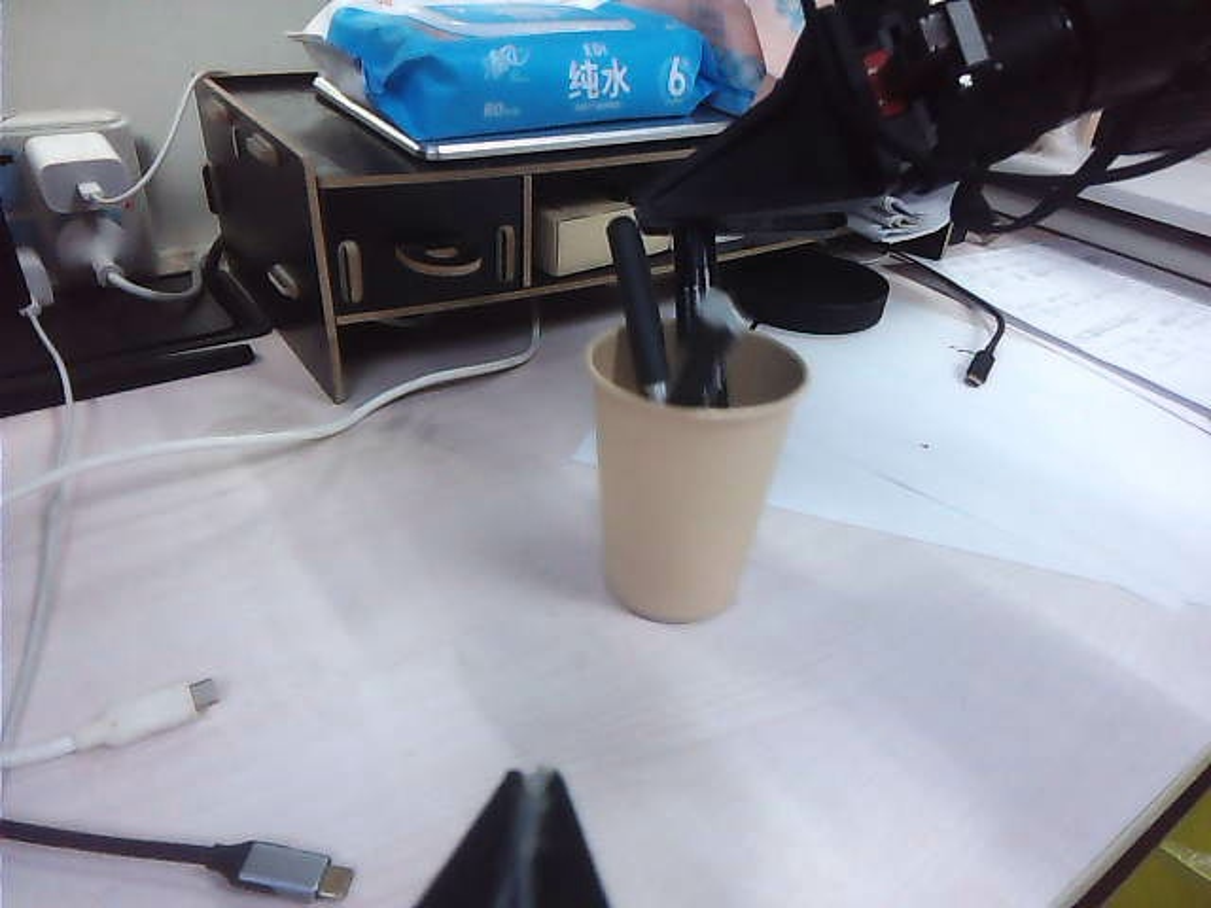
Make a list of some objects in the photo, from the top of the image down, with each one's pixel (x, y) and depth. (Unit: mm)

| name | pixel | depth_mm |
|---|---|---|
| blue wet wipes package | [438, 70] | 388 |
| white power adapter | [59, 165] | 447 |
| black desk organizer | [335, 231] | 384 |
| small cardboard box | [572, 239] | 467 |
| white power adapter | [97, 244] | 495 |
| white power adapter | [38, 280] | 453 |
| black round object | [807, 290] | 554 |
| black marker pen | [644, 326] | 293 |
| white paper sheet | [1157, 330] | 576 |
| black USB cable | [982, 362] | 500 |
| white paper sheet | [1049, 464] | 427 |
| beige paper cup | [684, 490] | 280 |
| black USB cable | [263, 867] | 219 |

